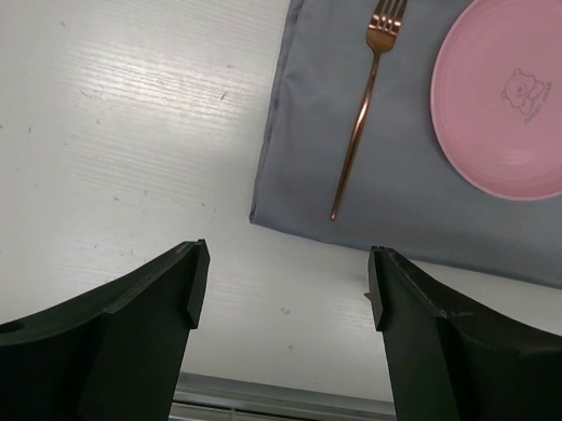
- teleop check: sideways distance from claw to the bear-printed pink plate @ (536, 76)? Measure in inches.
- Something like 9 inches to the right.
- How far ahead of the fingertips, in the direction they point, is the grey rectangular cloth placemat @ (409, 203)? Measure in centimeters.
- 18 centimeters ahead.
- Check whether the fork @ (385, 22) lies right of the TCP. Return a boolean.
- True
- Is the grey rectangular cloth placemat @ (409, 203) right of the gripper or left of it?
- Going by the photo, right.
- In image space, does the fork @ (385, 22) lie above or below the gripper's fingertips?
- The fork @ (385, 22) appears above the gripper's fingertips in the 2D image.
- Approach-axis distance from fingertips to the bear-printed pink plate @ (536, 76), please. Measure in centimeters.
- About 26 centimeters.
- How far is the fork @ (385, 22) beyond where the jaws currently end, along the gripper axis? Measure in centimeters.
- 28 centimeters from the fingertips.
